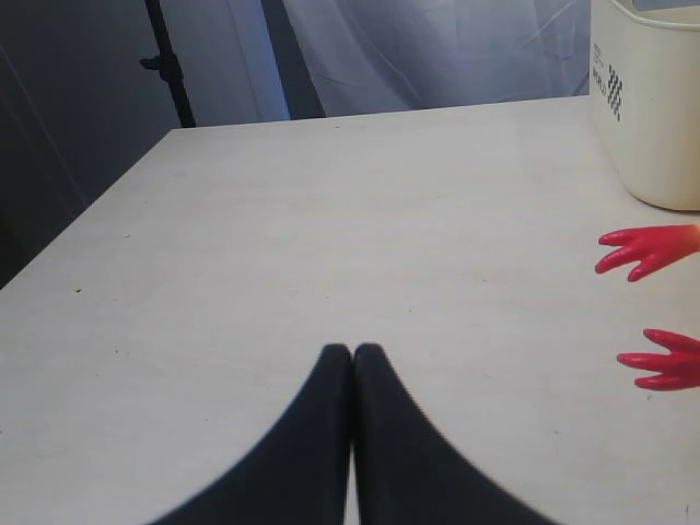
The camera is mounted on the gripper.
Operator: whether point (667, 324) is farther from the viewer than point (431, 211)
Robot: no
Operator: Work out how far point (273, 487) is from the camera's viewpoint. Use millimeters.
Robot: 65
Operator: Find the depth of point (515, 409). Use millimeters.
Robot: 300
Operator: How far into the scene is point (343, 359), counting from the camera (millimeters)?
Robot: 106
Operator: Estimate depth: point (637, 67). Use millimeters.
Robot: 397
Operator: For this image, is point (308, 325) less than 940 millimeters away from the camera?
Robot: yes
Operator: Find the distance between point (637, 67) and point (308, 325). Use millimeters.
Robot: 303
